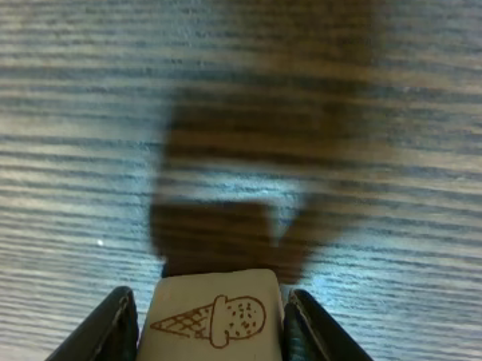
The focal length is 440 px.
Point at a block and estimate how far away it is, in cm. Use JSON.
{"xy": [209, 354], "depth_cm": 8.1}
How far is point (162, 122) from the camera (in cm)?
9.0
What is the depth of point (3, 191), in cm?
10.5
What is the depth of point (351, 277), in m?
0.102
